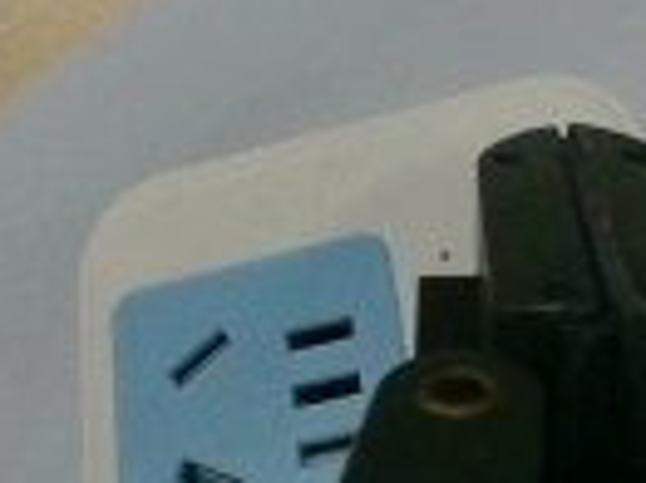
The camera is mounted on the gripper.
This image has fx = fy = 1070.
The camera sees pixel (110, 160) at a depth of 177 millimetres.
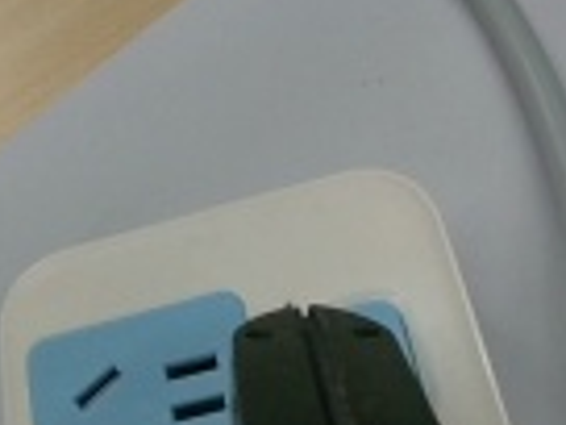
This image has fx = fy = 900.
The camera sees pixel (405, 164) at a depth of 175 millimetres.
